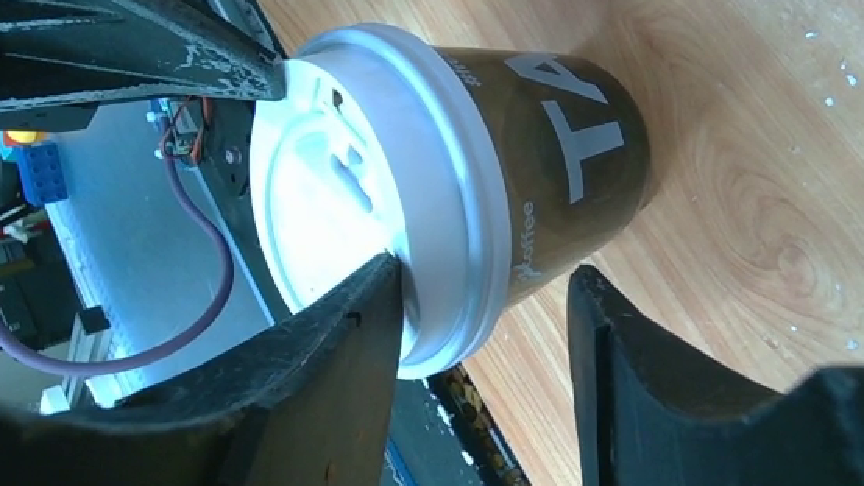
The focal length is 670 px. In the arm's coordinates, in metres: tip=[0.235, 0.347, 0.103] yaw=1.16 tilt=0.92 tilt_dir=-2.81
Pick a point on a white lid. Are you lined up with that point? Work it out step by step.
White lid: pixel (378, 178)
Going straight down, the gripper lands at: (484, 271)
Error right in the picture ≈ -0.012 m
Error up in the picture ≈ 0.023 m
Picture right, in the arm's axes = (cos(yaw), sin(yaw)) = (cos(1.16), sin(1.16)) = (0.399, 0.917)
Picture up, in the arm's axes = (-sin(yaw), cos(yaw)) = (-0.917, 0.399)
Move = error right * picture right + error up * picture up = -0.012 * (0.399, 0.917) + 0.023 * (-0.917, 0.399) = (-0.026, -0.002) m
Goal = tip + move = (0.235, 0.347) + (-0.026, -0.002) = (0.209, 0.345) m
Distance to move = sqrt((-0.026)^2 + (-0.002)^2) = 0.026 m
Lined up (within 0.02 m)? 0.026 >= 0.02, so no
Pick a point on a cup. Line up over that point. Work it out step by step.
Cup: pixel (456, 156)
Going straight down, the gripper lands at: (484, 271)
Error right in the picture ≈ -0.001 m
Error up in the picture ≈ 0.027 m
Picture right, in the arm's axes = (cos(yaw), sin(yaw)) = (cos(1.16), sin(1.16)) = (0.399, 0.917)
Picture up, in the arm's axes = (-sin(yaw), cos(yaw)) = (-0.917, 0.399)
Move = error right * picture right + error up * picture up = -0.001 * (0.399, 0.917) + 0.027 * (-0.917, 0.399) = (-0.025, 0.010) m
Goal = tip + move = (0.235, 0.347) + (-0.025, 0.010) = (0.210, 0.357) m
Distance to move = sqrt((-0.025)^2 + 0.010^2) = 0.027 m
Already lined up (within 0.02 m)? 0.027 >= 0.02, so no
